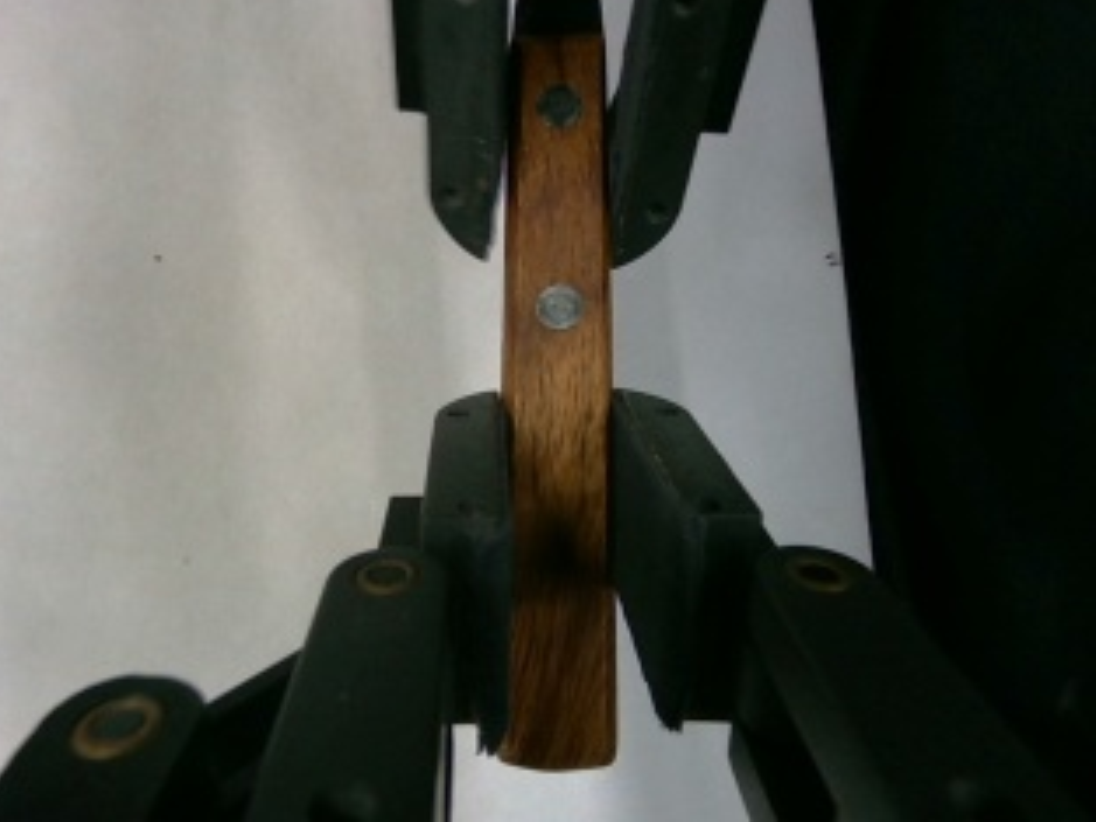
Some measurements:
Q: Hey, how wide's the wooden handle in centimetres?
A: 1.2 cm
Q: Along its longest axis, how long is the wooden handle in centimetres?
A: 8.3 cm
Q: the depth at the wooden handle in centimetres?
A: 8.7 cm
